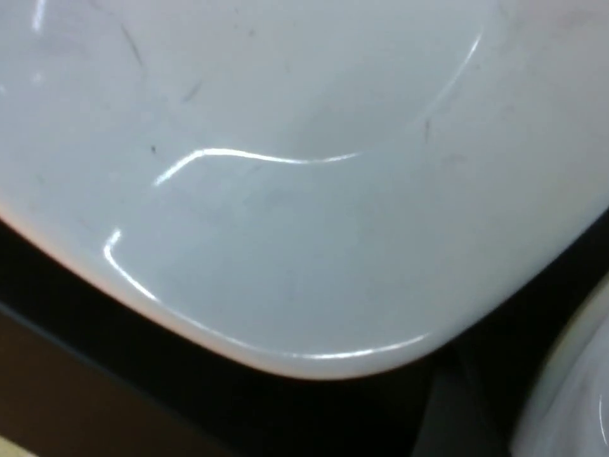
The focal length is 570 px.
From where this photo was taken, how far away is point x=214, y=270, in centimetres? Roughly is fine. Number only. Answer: 10
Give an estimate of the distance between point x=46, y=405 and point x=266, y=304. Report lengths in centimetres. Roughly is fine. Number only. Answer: 4
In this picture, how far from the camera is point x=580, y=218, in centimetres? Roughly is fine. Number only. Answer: 9
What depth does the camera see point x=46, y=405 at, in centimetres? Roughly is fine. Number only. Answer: 10
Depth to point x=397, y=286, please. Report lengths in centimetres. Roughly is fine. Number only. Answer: 10
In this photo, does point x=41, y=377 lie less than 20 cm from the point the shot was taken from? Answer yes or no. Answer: Yes.
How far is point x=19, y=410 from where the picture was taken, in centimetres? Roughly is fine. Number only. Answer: 10
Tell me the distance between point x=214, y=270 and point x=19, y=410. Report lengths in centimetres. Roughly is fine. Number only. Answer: 4
